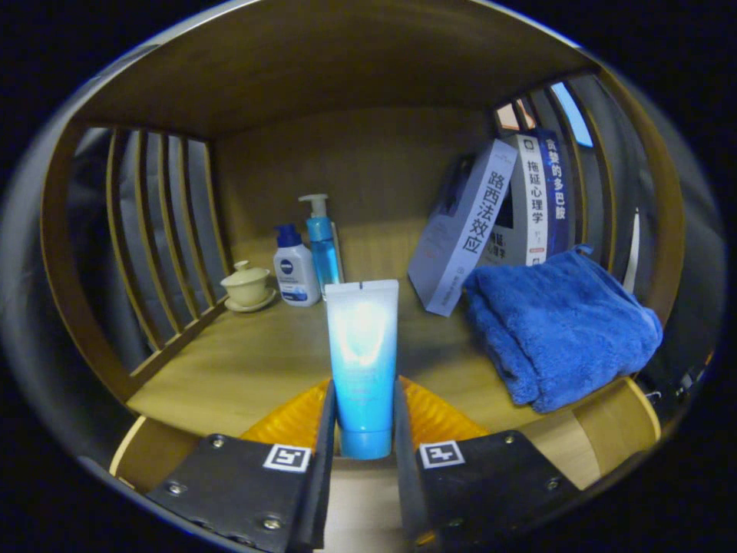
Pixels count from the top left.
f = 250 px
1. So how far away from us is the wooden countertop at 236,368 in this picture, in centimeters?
Depth: 23 centimeters.
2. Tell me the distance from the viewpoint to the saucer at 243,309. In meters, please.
0.36 meters, roughly.
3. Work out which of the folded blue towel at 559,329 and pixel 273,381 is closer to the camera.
It's the folded blue towel at 559,329.
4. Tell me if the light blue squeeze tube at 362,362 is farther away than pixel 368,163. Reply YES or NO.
NO
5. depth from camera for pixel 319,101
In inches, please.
Pixel 319,101 sits about 12 inches away.
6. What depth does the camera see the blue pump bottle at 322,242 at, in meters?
I'd estimate 0.35 meters.
